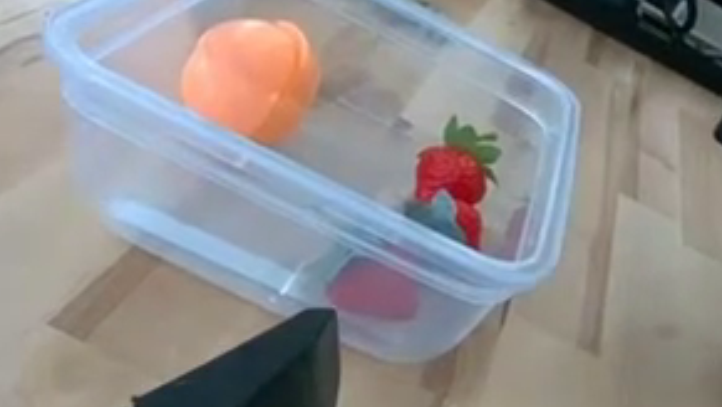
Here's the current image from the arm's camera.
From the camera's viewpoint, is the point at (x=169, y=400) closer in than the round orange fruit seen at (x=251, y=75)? Yep
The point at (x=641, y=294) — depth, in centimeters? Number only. 37.4
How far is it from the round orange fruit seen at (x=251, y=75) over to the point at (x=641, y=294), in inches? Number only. 8.1
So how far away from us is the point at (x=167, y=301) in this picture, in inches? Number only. 10.8
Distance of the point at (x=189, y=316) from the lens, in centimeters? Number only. 27.1
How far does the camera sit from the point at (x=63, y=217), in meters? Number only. 0.288
